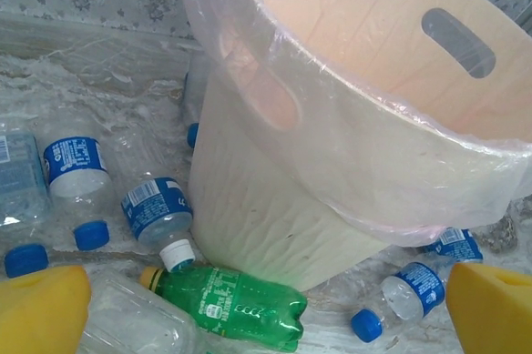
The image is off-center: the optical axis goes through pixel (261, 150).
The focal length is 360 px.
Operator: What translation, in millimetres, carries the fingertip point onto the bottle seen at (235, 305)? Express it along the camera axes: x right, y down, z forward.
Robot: -25, 105, 229
